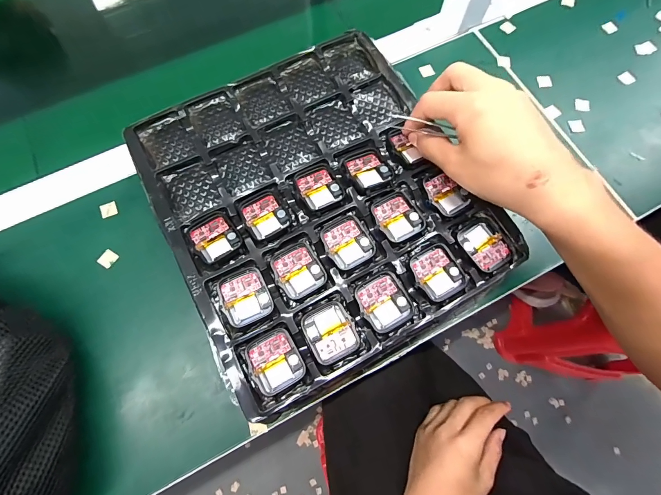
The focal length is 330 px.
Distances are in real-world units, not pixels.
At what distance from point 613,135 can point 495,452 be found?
0.39 m

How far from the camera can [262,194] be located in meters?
0.29

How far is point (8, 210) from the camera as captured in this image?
100.3cm

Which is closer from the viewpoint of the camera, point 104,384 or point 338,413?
point 104,384

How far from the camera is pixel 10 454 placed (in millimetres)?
228

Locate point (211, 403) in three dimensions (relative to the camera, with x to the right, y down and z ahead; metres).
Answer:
(-0.107, 0.140, 0.295)

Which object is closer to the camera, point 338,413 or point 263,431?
point 263,431

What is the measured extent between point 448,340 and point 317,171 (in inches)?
34.09

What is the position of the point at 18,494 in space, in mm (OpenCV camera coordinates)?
(-216, 171, 227)

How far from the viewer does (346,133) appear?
1.049 feet

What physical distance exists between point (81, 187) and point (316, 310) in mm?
1319

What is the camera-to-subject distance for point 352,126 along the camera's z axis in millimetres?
322

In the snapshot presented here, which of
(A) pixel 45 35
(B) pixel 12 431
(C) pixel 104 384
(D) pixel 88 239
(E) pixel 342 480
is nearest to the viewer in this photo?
(B) pixel 12 431

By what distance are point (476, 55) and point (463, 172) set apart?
10.12 inches

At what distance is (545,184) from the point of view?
0.23 m

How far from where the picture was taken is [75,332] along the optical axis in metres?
0.29

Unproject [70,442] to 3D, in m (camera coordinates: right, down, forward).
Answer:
(-0.210, 0.158, 0.266)

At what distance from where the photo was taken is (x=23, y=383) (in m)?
0.25

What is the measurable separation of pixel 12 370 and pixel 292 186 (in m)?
0.26

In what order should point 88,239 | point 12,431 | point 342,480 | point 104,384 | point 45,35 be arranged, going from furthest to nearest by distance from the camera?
point 45,35 > point 342,480 > point 88,239 > point 104,384 > point 12,431

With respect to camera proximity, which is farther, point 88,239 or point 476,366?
point 476,366

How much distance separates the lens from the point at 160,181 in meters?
0.29

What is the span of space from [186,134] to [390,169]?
0.648 feet
